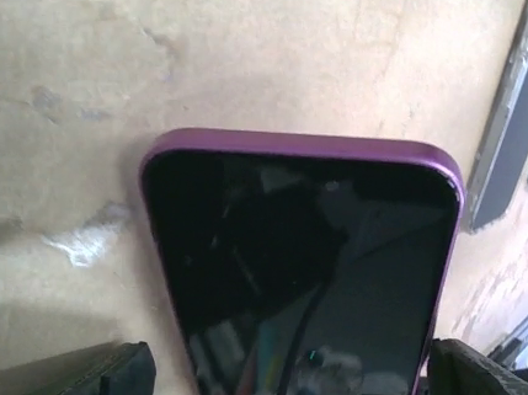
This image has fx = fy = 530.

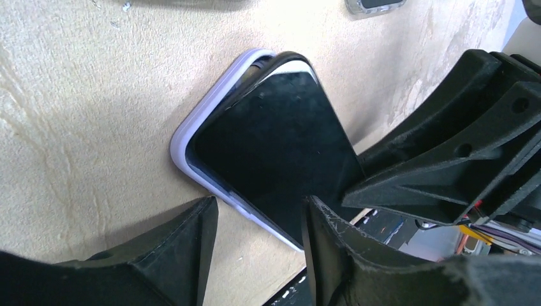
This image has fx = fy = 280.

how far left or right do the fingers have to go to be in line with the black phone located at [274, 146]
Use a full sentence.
Lining my fingers up with the black phone located at [274, 146] takes a sideways move of 0.7 centimetres to the right.

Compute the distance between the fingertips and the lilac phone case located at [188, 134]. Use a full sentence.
The straight-line distance between the gripper tips and the lilac phone case located at [188, 134] is 5.2 centimetres.

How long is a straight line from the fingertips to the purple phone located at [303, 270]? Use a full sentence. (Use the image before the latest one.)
The gap from the gripper tips to the purple phone located at [303, 270] is around 3.2 centimetres.

